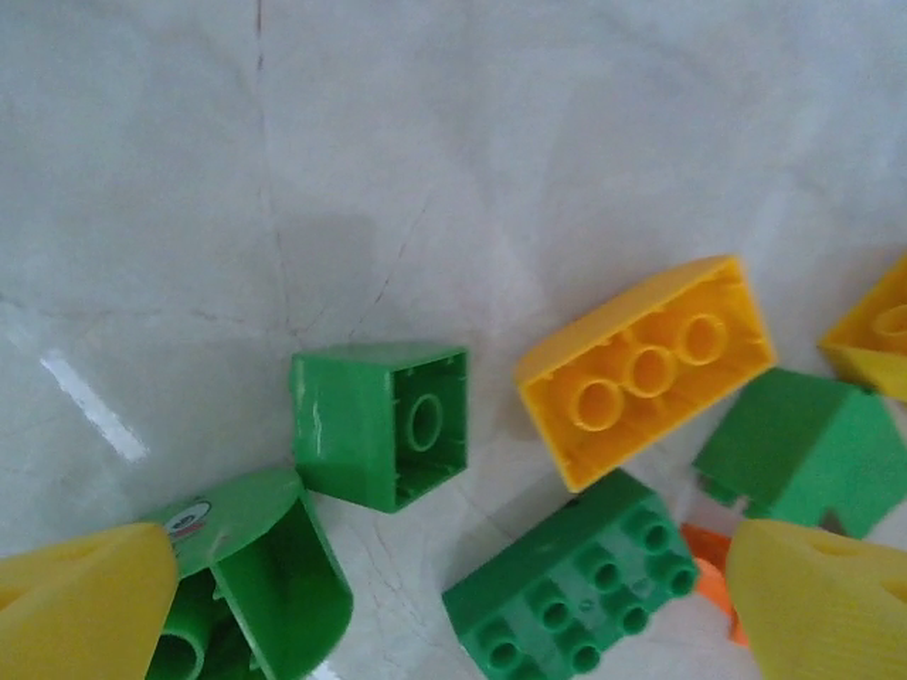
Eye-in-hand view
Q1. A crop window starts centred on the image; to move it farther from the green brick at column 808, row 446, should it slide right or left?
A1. left

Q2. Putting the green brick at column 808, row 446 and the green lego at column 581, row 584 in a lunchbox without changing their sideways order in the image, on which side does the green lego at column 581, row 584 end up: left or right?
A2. left

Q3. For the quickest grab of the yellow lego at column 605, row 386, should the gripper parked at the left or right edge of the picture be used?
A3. right

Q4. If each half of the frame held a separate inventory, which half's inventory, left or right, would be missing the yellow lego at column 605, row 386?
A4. left

